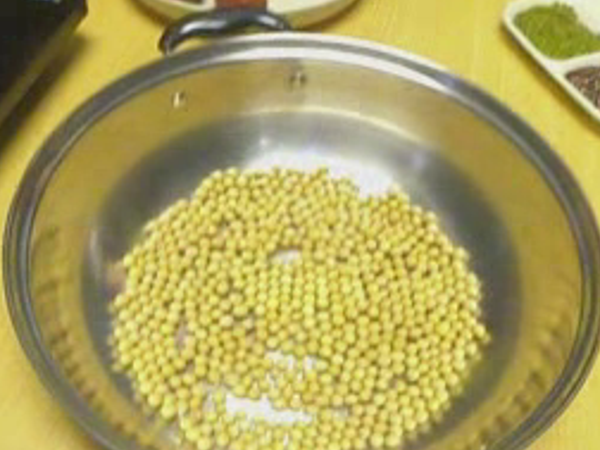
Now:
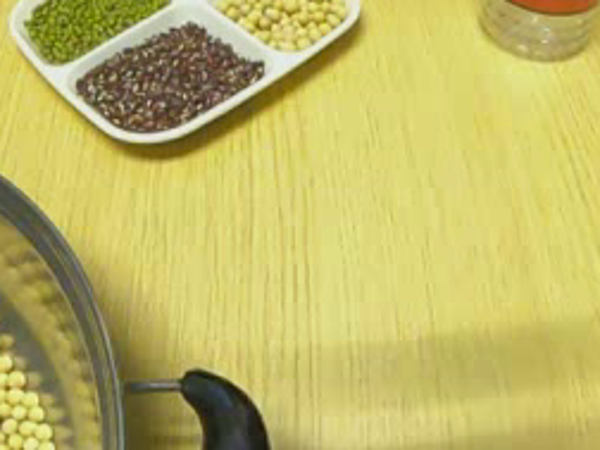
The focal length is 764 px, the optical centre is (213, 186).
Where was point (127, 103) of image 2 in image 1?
[598, 100]
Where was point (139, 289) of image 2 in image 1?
out of view
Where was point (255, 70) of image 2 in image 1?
out of view
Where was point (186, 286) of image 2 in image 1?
out of view
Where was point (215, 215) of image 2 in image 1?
out of view
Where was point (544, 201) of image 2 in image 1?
out of view
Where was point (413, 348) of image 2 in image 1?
out of view
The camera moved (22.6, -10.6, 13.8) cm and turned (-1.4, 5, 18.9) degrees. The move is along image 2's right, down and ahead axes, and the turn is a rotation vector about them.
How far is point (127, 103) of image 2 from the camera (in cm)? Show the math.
Same point in image 1: (598, 100)
Lens distortion: too large to triangulate
Depth by eye ≈ 35.4 cm
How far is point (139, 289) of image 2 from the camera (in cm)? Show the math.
Same point in image 1: out of view, so can't triangulate
Depth by eye ≈ 30.3 cm
